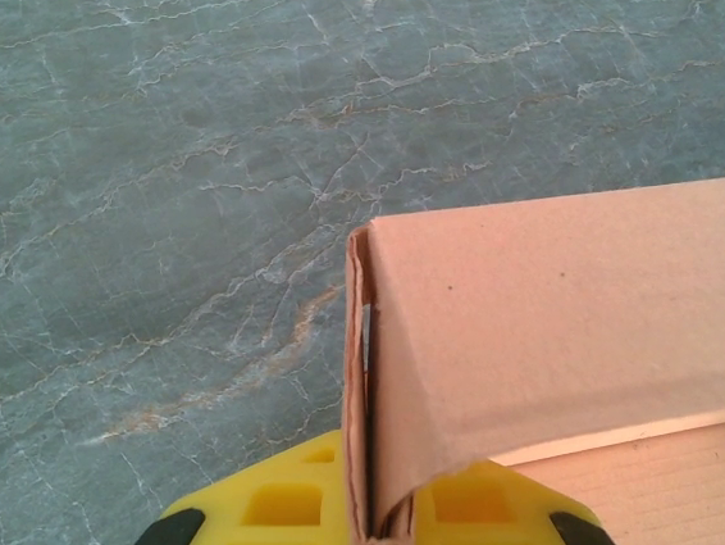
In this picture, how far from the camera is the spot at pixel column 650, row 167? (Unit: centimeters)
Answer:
around 28.9 centimetres
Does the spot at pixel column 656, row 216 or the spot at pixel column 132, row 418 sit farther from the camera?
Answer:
the spot at pixel column 132, row 418
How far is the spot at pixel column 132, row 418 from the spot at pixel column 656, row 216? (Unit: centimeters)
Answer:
around 20.5 centimetres
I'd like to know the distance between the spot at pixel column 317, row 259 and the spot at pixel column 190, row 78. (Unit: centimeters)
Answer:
around 11.8 centimetres
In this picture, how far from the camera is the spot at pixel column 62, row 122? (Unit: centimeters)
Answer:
around 24.3 centimetres
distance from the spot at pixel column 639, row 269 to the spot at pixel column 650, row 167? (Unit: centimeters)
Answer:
around 27.0 centimetres
